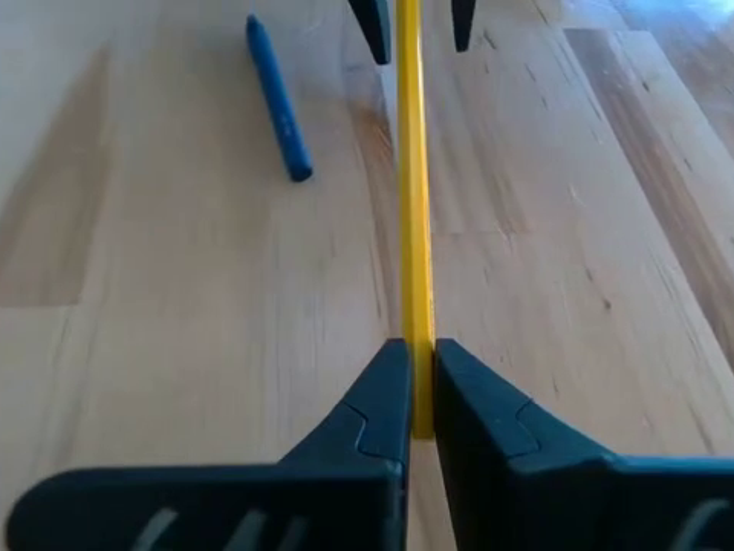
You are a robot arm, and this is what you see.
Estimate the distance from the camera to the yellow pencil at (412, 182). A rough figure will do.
Approximately 5 in.

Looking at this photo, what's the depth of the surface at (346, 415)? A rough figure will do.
Approximately 3 in.

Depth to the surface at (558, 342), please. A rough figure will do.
Approximately 5 in.

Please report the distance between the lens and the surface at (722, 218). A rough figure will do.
Approximately 7 in.

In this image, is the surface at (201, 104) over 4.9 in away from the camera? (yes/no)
Yes.

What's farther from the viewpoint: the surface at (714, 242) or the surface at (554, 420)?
The surface at (714, 242).

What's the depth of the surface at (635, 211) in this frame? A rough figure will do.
Approximately 6 in.

